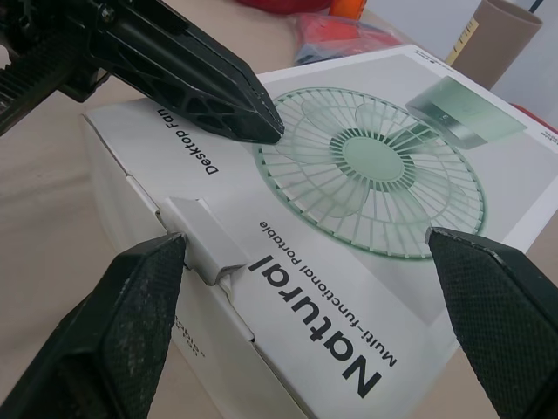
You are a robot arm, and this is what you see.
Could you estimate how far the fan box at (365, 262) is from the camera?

about 11.8 centimeters

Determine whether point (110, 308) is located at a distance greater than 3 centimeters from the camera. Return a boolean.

true

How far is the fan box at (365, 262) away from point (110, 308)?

about 8.3 centimeters

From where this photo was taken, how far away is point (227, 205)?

about 12.1 centimeters

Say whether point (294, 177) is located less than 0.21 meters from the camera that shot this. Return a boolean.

true

